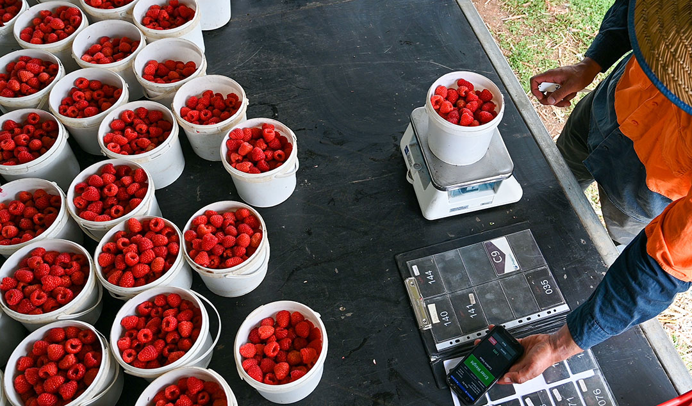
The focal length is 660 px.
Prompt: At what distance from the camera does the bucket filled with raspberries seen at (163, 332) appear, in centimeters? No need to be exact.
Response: 108 centimeters

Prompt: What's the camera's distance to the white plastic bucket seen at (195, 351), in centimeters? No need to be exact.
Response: 107 centimeters

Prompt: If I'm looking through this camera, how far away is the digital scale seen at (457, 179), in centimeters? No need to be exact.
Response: 123 centimeters

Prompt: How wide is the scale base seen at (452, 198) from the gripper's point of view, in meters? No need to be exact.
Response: 0.22 meters

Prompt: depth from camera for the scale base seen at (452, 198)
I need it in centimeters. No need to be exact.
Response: 126 centimeters

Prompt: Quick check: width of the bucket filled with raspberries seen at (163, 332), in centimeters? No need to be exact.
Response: 18 centimeters

